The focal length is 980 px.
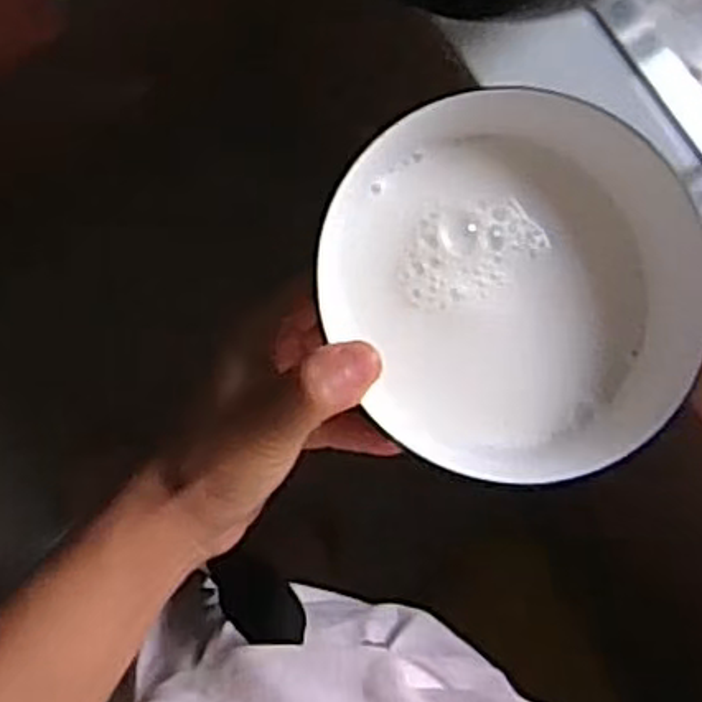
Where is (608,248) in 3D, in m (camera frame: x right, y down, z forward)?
(0.096, -0.040, 0.377)

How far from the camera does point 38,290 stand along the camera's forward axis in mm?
1292

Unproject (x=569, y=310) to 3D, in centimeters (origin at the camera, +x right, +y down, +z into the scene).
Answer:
(8.1, -1.6, 37.7)

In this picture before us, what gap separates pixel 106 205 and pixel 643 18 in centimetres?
75.8

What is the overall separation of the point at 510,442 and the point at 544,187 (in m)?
0.096

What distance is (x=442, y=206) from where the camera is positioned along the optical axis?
36.9cm

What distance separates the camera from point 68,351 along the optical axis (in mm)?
1312

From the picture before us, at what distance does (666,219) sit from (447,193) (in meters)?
0.076

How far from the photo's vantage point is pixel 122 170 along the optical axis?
128.9 cm

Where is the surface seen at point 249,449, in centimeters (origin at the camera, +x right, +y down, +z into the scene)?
(-3.6, 3.3, 34.4)

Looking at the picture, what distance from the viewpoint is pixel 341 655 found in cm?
41.7

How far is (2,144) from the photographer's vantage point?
1.231 m

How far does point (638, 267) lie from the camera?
37.7 centimetres

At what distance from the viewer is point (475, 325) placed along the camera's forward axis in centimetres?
37.1

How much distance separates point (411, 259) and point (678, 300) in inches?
3.65

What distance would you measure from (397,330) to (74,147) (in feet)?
3.348

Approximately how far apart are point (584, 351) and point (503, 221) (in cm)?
5.7

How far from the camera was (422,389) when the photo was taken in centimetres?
36.3
